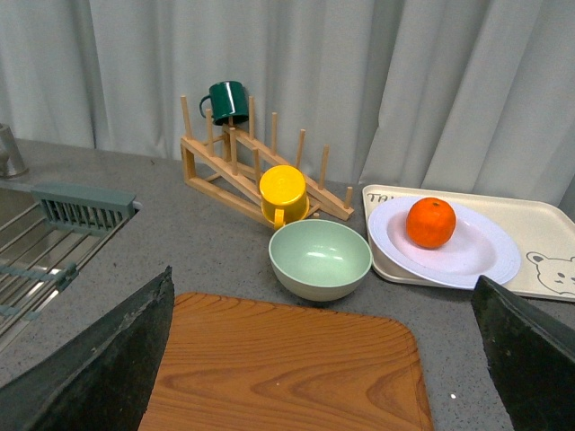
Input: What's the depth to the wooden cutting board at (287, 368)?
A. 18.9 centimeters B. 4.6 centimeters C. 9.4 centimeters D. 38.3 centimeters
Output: D.
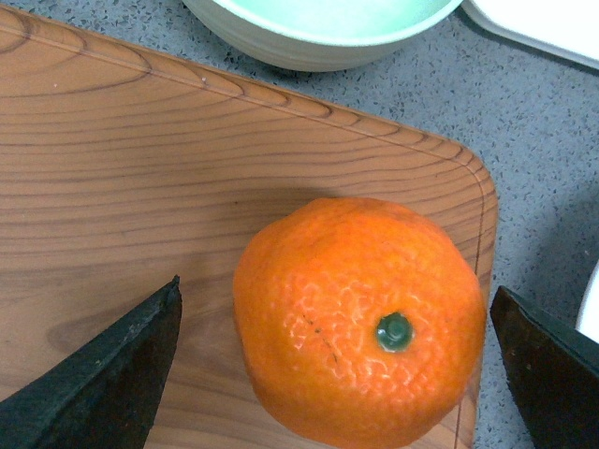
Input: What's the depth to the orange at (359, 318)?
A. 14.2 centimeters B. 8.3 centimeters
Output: B.
